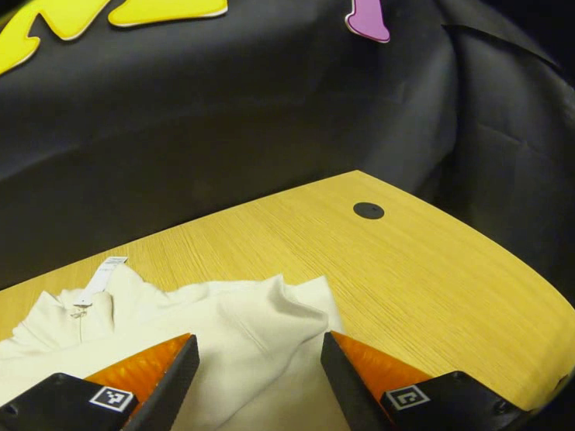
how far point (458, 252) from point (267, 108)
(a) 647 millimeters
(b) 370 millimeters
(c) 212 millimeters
b
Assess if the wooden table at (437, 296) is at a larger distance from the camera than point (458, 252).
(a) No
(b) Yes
a
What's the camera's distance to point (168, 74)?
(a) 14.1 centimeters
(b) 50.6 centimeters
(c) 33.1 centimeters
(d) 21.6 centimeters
d
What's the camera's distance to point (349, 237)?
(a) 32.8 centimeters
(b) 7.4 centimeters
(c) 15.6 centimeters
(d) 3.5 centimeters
a
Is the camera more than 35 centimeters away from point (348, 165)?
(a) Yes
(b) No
a
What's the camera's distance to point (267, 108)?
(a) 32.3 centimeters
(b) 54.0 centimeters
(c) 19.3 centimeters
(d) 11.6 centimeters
a
